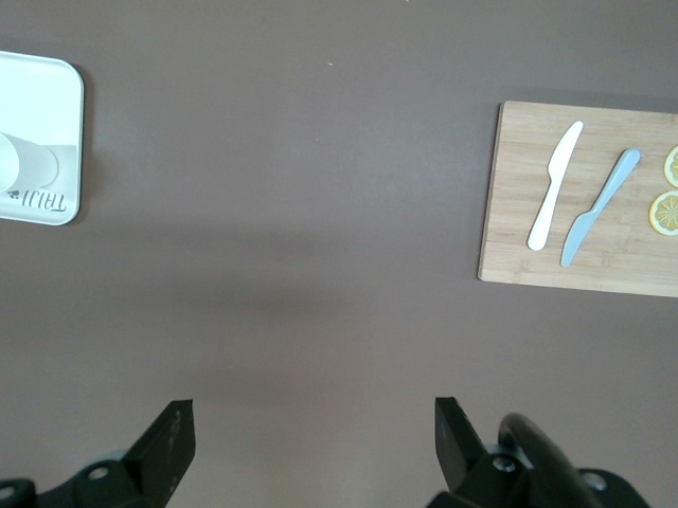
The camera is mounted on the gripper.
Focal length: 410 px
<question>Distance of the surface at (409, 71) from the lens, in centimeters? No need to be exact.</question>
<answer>54 cm</answer>
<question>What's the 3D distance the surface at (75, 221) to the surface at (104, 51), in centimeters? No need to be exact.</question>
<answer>24 cm</answer>
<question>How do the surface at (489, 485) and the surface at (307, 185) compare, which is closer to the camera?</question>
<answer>the surface at (489, 485)</answer>
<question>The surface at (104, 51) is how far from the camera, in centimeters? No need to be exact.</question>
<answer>54 cm</answer>
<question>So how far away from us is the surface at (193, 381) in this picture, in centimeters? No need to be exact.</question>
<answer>61 cm</answer>
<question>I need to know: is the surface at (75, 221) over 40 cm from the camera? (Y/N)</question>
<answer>Y</answer>
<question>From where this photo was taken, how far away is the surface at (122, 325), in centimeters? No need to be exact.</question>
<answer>60 cm</answer>
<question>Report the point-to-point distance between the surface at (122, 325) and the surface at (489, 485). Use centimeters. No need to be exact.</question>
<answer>62 cm</answer>
